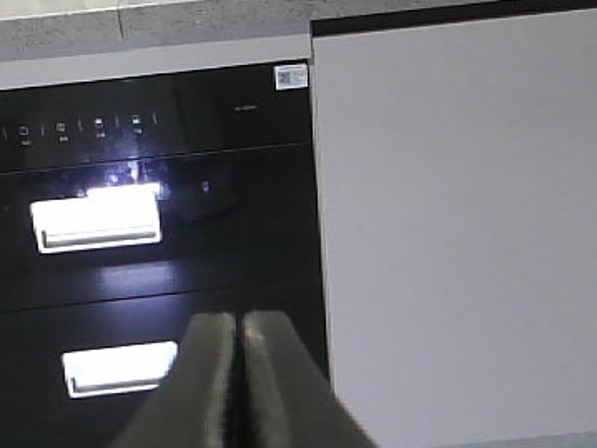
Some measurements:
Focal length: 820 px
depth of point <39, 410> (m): 1.214
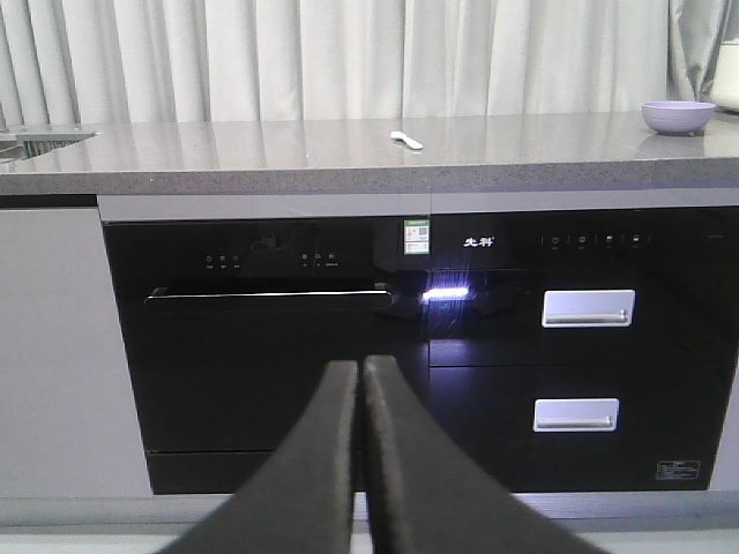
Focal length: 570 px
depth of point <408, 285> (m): 1.056
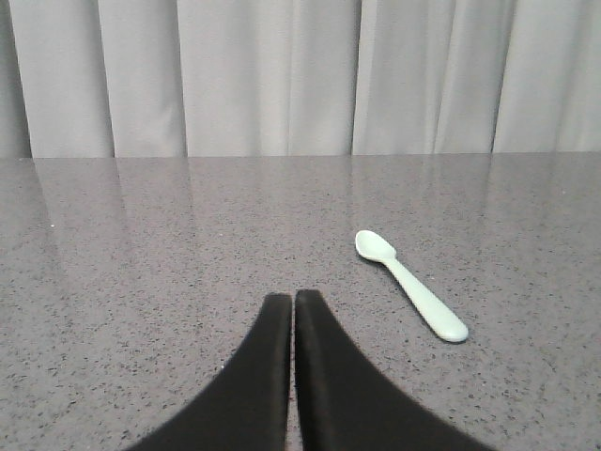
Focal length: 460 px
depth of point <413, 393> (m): 0.267
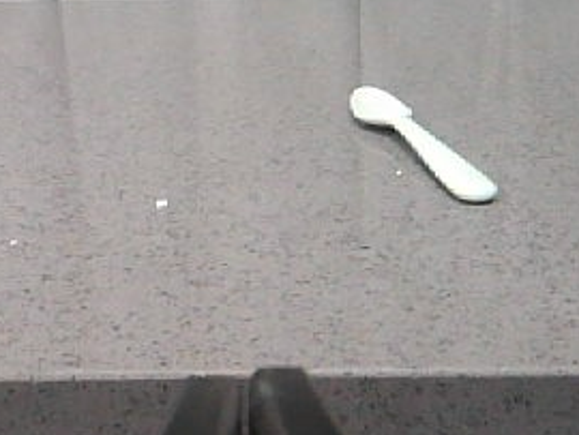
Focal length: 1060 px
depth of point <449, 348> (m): 0.386
